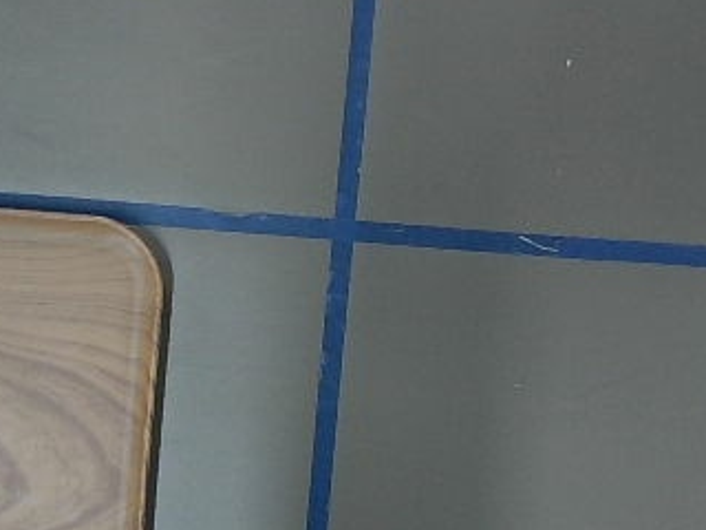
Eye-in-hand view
**camera to pixel column 45, row 400 distance pls
(in cm)**
around 46.7 centimeters

**Tell me the distance from the viewpoint to pixel column 583, row 354. (in cm)**
around 49.6 centimeters

**is pixel column 665, row 43 further away than 40 centimeters from cam**
yes

**What's the distance to pixel column 84, row 449 from the camera position (cm)?**
around 47.0 centimeters

**So how far away from us is pixel column 3, row 440 in this picture (cm)?**
around 46.6 centimeters

**What distance separates pixel column 501, row 484 from the camera (cm)?**
around 49.5 centimeters

**Between pixel column 455, row 65 and pixel column 3, row 440, how far is it (cm)?**
around 27.5 centimeters

**need distance pixel column 84, row 449 to pixel column 501, row 484
(in cm)**
around 19.9 centimeters

